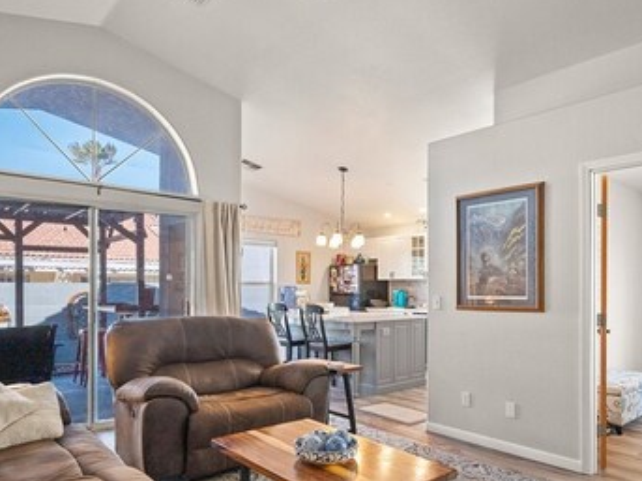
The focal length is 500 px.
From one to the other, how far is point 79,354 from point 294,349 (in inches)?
99.9

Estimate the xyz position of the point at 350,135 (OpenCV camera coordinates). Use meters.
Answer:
(0.37, -1.15, 5.84)

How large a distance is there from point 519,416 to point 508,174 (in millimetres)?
1775

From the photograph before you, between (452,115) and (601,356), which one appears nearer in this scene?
(601,356)

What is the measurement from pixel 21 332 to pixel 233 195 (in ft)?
7.86

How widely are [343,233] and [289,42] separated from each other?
5.16 metres

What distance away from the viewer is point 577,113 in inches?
132

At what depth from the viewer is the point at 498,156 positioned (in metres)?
3.80

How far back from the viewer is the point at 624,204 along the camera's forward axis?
17.9 feet

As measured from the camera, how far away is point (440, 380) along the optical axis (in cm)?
401

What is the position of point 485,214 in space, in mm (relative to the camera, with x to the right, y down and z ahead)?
(1280, -184, 3829)

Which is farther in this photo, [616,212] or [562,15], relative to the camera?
[616,212]

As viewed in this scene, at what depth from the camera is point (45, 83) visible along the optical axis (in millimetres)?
4498

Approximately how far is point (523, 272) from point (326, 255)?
5.95m

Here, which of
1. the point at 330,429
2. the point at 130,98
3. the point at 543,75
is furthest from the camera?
the point at 130,98

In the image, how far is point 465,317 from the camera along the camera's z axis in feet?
12.8

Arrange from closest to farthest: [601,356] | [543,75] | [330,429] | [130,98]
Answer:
[330,429], [601,356], [543,75], [130,98]

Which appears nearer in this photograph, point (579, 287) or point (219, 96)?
point (579, 287)

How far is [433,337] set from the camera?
13.4 feet

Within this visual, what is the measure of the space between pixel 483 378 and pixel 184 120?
143 inches

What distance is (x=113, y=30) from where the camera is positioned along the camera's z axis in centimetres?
471

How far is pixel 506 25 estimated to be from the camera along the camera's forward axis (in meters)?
3.55

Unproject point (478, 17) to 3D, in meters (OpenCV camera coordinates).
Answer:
(1.08, -1.48, 3.53)
